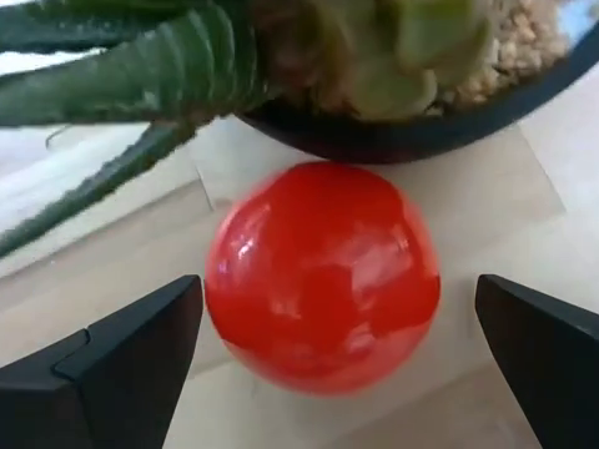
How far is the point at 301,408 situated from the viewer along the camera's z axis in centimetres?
11.8

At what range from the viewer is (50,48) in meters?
0.05

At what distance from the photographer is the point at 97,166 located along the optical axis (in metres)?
0.14

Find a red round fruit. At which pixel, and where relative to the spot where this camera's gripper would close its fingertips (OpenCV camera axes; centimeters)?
[323,277], offset (-0.9, -0.8, -3.0)

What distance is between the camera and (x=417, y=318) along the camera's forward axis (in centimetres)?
8.5

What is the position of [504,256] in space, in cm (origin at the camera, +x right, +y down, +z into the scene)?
(6.0, 0.9, 11.6)

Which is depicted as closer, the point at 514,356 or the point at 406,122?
the point at 406,122

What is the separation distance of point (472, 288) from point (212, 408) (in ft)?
0.28

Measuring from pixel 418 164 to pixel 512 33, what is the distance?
0.06 meters

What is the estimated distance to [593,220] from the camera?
0.11 metres

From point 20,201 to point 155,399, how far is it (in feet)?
0.34

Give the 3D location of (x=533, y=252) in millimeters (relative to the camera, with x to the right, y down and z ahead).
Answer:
(68, 8, 115)

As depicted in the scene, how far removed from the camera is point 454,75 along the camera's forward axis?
5.9 centimetres

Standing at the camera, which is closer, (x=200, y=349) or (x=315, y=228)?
(x=315, y=228)

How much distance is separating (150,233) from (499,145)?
4.47 inches

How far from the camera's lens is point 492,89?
0.07m

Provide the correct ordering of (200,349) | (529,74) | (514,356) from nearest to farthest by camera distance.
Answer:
1. (529,74)
2. (514,356)
3. (200,349)

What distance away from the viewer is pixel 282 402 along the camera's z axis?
11.9cm
